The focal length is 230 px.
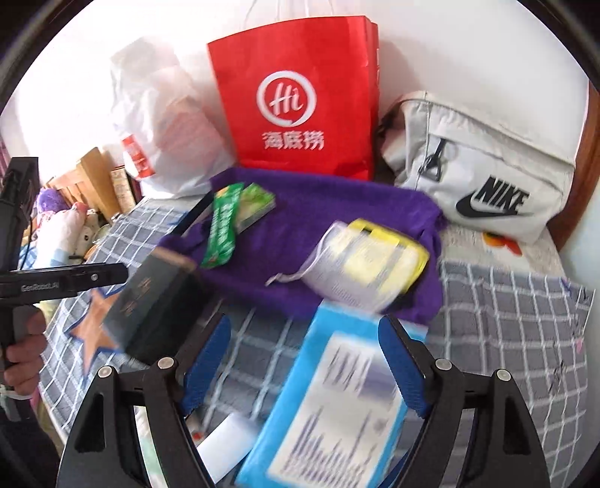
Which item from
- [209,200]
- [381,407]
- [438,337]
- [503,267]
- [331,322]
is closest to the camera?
[381,407]

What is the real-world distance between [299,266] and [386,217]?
0.458ft

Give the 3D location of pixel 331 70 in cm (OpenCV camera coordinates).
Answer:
(3.2, -22.6, 21.4)

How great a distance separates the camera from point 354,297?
8.29 inches

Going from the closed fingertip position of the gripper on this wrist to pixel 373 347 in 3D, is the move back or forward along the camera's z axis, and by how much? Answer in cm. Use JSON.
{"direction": "forward", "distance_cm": 1.9}

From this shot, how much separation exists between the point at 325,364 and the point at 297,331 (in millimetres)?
79

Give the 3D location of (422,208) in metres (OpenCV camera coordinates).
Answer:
(0.155, -0.062, 0.272)

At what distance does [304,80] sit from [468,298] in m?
0.33

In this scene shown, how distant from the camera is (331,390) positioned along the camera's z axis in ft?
0.44

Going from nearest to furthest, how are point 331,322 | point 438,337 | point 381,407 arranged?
point 381,407 < point 331,322 < point 438,337

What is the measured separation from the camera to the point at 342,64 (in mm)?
205

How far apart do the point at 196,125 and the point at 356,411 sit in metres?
0.43

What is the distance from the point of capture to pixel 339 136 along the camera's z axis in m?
0.28

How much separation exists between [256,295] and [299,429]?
0.13 metres

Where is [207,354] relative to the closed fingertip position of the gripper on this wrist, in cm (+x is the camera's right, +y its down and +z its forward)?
(-3.9, 0.2, -5.0)

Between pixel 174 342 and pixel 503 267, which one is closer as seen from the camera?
pixel 174 342

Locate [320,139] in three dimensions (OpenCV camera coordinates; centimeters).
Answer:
(2.2, -16.2, 29.6)

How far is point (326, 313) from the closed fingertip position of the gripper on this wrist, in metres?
0.04

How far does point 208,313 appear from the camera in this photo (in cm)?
24.3

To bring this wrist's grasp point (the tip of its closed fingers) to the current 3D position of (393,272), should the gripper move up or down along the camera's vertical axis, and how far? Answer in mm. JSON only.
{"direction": "up", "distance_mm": 20}

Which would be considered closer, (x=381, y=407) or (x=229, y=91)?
(x=381, y=407)

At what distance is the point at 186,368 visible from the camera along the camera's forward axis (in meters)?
0.07

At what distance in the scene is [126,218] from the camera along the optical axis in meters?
0.39

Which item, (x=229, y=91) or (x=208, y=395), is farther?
(x=229, y=91)

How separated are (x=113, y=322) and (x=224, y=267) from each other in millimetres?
155

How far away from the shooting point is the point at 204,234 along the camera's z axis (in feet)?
1.03

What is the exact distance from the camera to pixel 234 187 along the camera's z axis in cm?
31.1
